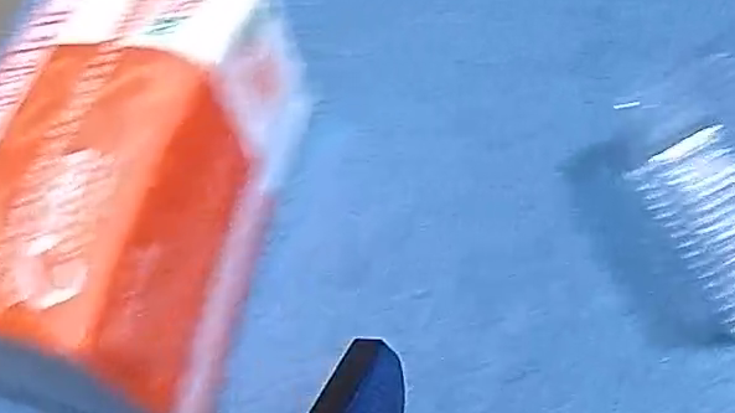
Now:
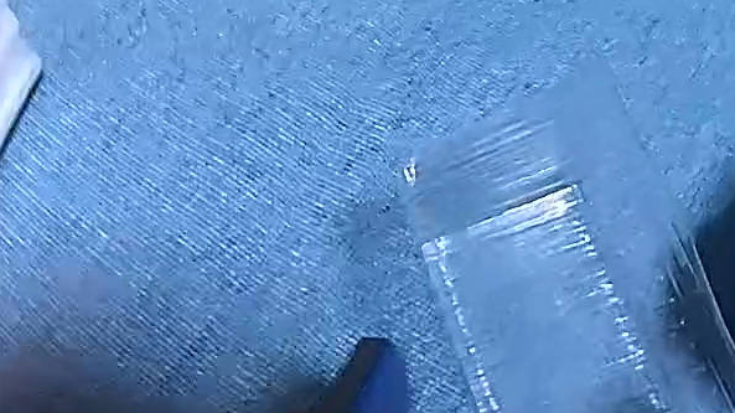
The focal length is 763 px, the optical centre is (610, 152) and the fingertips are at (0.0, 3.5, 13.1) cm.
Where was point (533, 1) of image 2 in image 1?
[664, 18]
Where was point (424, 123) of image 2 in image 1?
[607, 101]
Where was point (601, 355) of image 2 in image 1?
out of view
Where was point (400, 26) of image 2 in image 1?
[573, 46]
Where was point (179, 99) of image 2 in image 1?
[424, 113]
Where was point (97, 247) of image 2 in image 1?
[388, 210]
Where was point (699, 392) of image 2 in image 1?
out of view
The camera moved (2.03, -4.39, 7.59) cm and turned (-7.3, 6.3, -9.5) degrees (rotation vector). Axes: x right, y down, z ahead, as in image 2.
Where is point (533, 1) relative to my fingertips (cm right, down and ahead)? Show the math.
Match in image 1: (664, 18)
Lens distortion: small
Corrected for the turn = (664, 18) rotated by (7.3, -6.3, 9.5) degrees = (611, -80)
Parallax in y = -80 - 1 = -81 px
Pixels from centre = -80 - 152 = -232 px
Depth = (focal length * move down - pixels from centre * move ahead) / parallax = (763 * (-4.39) - (-232) * 7.59) / (-81) = (-3349.57 - (-1760.88)) / (-81) = -1588.69 / (-81) = 19.6 cm
Right of the camera = (x - centre x) * depth / focal length = (533 - 610) * 19.6 / 763 = -2.0 cm
Down from the camera = (y - centre y) * depth / focal length = (1 - 152) * 19.6 / 763 = -3.9 cm
Offset = (right, down, depth) - fingertips = (-2.0, -3.9, 19.6) - (0.0, 3.5, 13.1) = (-2.0, -7.4, 6.5) cm
Between the fingers? no
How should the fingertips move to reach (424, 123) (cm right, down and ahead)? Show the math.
Match in image 1: (607, 101)
Lens distortion: small
Corrected for the turn = (607, 101) rotated by (7.3, -6.3, 9.5) degrees = (539, -5)
Parallax in y = -5 - 123 = -128 px
Pixels from centre = -5 - 152 = -157 px
Depth = (focal length * move down - pixels from centre * move ahead) / parallax = (763 * (-4.39) - (-157) * 7.59) / (-128) = (-3349.57 - (-1191.63)) / (-128) = -2157.94 / (-128) = 16.9 cm
Right of the camera = (x - centre x) * depth / focal length = (424 - 610) * 16.9 / 763 = -4.1 cm
Down from the camera = (y - centre y) * depth / focal length = (123 - 152) * 16.9 / 763 = -0.6 cm
Offset = (right, down, depth) - fingertips = (-4.1, -0.6, 16.9) - (0.0, 3.5, 13.1) = (-4.1, -4.1, 3.8) cm
Between the fingers? no
